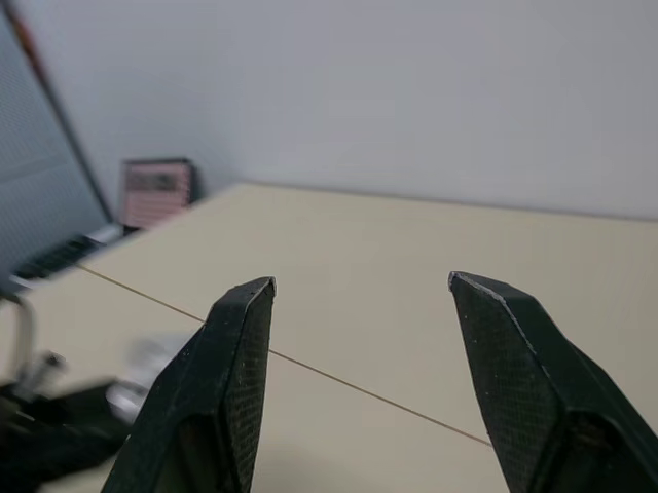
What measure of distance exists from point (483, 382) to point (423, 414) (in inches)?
10.30

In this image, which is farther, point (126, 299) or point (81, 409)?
point (126, 299)

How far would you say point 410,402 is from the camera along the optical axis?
332 mm

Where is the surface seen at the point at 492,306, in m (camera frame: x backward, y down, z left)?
(-0.079, 0.012, -0.032)

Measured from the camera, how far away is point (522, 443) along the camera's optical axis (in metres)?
0.07

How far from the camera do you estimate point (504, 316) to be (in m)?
0.07

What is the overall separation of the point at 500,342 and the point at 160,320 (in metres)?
0.48

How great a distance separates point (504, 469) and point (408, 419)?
10.41 inches

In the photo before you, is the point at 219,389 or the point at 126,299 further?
the point at 126,299

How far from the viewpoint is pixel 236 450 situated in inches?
2.56

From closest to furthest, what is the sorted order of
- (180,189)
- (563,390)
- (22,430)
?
(563,390), (22,430), (180,189)

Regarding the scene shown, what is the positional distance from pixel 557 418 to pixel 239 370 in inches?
1.96

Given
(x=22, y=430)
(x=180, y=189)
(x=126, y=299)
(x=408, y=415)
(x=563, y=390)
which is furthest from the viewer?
(x=180, y=189)

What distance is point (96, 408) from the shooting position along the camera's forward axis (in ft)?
0.68

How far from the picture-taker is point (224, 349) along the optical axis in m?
0.07

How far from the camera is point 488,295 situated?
0.267ft

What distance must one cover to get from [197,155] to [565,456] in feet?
3.19

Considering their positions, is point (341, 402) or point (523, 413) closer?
point (523, 413)

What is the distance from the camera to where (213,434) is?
5.9 cm

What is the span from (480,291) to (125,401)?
189 mm

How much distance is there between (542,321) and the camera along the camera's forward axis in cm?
7.0

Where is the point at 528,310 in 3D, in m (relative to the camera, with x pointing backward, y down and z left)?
(-0.073, 0.012, -0.037)

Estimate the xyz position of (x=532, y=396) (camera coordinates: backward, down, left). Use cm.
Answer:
(-6.5, 2.4, -3.3)
